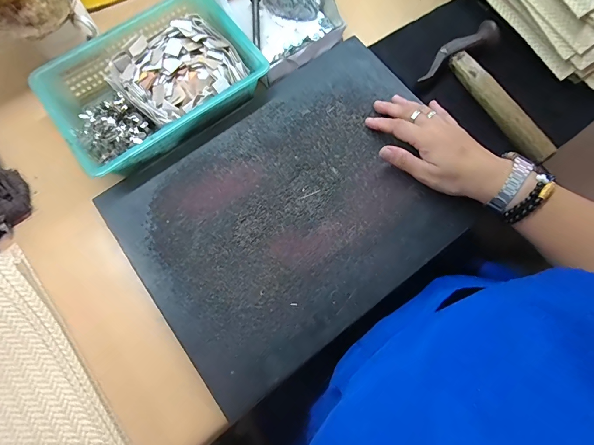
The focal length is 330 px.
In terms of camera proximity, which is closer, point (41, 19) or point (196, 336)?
point (196, 336)

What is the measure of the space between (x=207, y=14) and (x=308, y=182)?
264mm

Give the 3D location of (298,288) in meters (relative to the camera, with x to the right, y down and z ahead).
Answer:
(0.001, 0.073, 0.363)

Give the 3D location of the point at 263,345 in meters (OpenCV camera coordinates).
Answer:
(-0.035, 0.129, 0.345)

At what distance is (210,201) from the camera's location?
393mm

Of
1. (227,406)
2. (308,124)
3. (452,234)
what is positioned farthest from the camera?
(308,124)

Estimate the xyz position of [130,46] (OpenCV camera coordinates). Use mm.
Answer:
(-215, -226, 424)

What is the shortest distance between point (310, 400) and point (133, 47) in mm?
592

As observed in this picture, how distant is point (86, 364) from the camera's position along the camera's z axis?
0.35 metres

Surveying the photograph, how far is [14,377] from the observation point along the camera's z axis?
0.34 meters

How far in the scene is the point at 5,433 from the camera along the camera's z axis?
12.90 inches

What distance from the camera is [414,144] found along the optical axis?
0.38 metres

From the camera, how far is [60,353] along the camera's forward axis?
35.4cm

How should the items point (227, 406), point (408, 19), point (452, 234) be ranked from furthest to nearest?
point (408, 19)
point (452, 234)
point (227, 406)

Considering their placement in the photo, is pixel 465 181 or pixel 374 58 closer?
pixel 465 181

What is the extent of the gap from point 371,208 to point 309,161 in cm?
9.4

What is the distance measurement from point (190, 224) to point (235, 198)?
6.1 cm

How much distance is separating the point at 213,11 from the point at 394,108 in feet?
0.88

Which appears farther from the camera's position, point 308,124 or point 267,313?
point 308,124

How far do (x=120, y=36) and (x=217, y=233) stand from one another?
285mm

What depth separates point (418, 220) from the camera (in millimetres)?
380

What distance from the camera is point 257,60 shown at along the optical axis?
40.6cm

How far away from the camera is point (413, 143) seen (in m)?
0.38
